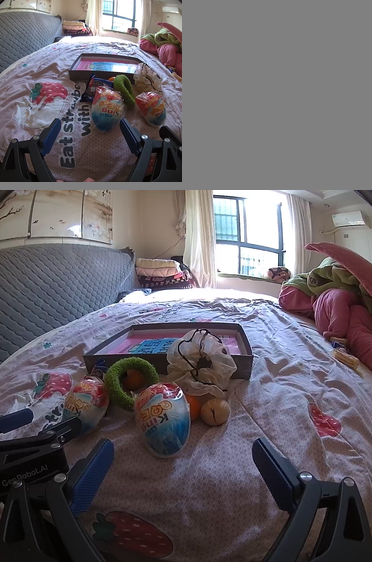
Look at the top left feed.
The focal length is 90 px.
> what depth is the point at (x=70, y=134) at
Answer in a sentence.
The distance from the camera to the point at (x=70, y=134) is 5.0 inches.
> Would you say the point at (x=57, y=87) or the point at (x=58, y=132) is farther from the camera? Answer in a sentence.
For the point at (x=57, y=87) versus the point at (x=58, y=132), the deeper object is the point at (x=57, y=87).
> what is distance of the point at (x=88, y=90) to the camera
Answer in a sentence.
From where the picture was taken, the point at (x=88, y=90) is about 7.3 inches away.
> Between the point at (x=125, y=95) and the point at (x=70, y=134), how far is it? Answer in a sentence.
A straight line from the point at (x=70, y=134) to the point at (x=125, y=95) would be 4.6 inches long.
> I want to know how far the point at (x=98, y=135) is from the camera. Answer in a sentence.
From the lens, the point at (x=98, y=135) is about 5.0 inches away.
> How far is the point at (x=42, y=123) from the point at (x=98, y=135)? Answer in a sentence.
As the crow flies, the point at (x=42, y=123) to the point at (x=98, y=135) is 4.0 inches.
